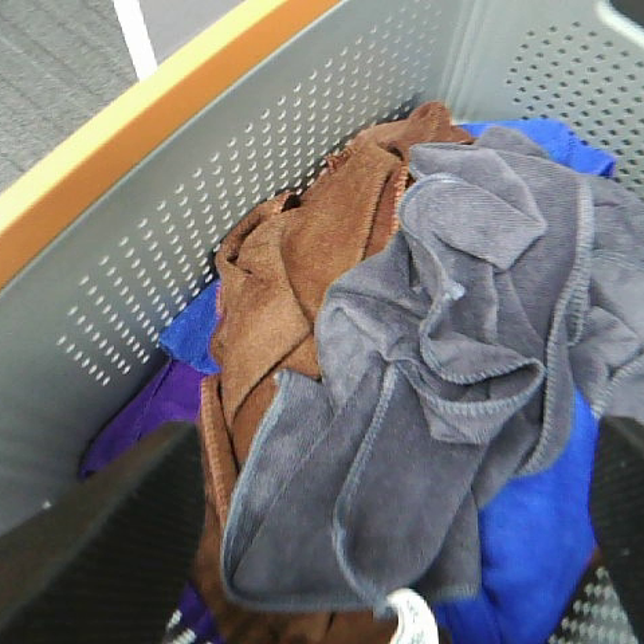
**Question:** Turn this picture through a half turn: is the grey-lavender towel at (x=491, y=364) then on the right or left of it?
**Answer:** Left.

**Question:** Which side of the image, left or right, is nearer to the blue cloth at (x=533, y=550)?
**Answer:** Right.

